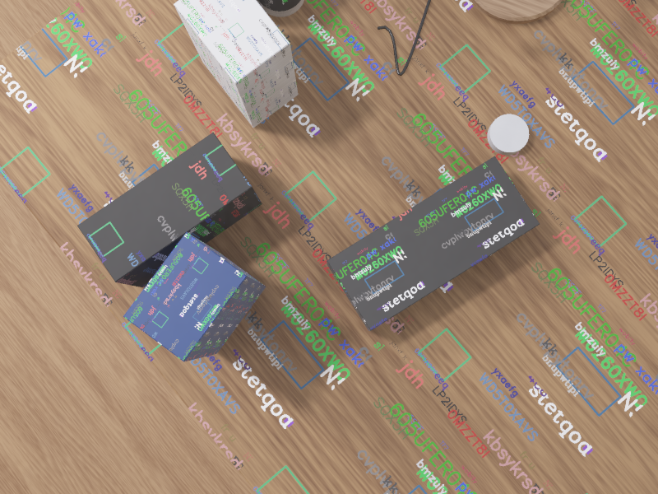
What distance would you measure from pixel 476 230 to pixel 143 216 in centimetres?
32.8

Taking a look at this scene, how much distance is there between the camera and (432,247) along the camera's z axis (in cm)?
73.8

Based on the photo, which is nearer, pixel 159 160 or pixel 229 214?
pixel 229 214

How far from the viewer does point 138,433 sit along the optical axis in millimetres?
1390

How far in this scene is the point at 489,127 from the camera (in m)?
0.80

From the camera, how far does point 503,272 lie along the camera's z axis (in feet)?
2.58

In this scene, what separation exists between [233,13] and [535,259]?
0.40 meters

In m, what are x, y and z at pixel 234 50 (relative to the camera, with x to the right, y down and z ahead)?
(-0.086, -0.177, 0.660)

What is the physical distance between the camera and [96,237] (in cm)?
69.4

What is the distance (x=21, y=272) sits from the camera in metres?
1.42

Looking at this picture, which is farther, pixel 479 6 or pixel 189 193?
pixel 479 6

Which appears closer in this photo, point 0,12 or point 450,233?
point 450,233

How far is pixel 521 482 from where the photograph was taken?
0.77 meters

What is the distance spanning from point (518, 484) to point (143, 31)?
0.64 m

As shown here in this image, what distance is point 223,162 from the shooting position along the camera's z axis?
701 millimetres

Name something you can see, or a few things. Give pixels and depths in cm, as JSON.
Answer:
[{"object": "box", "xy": [194, 300], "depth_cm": 61.3}]

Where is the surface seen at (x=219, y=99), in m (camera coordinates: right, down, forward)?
(-0.122, -0.163, 0.810)

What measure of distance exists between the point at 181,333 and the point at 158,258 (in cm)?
12.8
